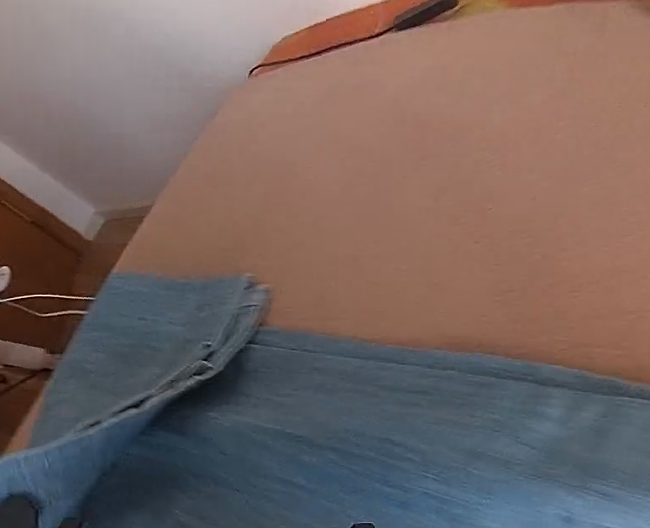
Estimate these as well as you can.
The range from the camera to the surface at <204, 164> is 49.5 cm.
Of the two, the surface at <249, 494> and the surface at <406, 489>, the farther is the surface at <249, 494>.
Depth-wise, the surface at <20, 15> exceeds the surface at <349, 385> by 51.3 cm.
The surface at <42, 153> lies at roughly 130.8 cm from the camera.
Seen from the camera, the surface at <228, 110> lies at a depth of 55.3 cm.
